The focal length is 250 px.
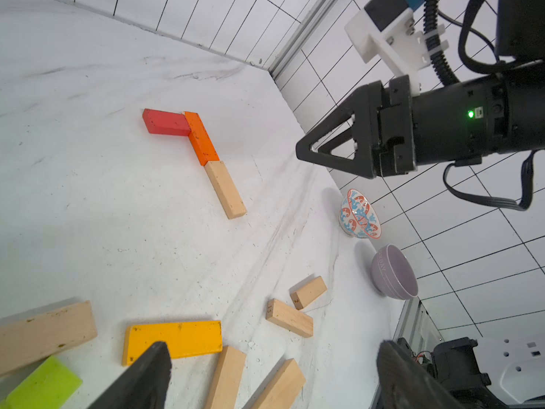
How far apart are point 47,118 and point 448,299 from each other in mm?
845

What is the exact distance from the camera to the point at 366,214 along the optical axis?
0.599 m

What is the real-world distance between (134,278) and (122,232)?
0.048 m

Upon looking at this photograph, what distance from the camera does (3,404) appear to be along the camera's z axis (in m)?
0.150

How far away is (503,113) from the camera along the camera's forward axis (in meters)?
0.177

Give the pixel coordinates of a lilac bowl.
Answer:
(396, 273)

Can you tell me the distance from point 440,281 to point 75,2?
2.951 ft

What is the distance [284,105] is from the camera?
70.7 cm

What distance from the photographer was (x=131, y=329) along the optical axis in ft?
0.693

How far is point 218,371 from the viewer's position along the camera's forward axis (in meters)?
0.248

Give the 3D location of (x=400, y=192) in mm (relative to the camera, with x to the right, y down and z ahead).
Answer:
(330, -28, 652)

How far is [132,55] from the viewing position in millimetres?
396

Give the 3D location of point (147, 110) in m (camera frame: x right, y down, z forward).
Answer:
(-0.173, -0.122, 0.345)

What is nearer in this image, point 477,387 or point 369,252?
point 477,387

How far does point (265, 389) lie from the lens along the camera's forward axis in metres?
0.278

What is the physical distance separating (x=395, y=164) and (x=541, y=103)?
0.298 ft

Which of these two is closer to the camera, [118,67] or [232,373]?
[232,373]

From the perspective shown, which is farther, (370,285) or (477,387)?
(370,285)

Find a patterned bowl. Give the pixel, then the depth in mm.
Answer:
[359, 214], 583 mm
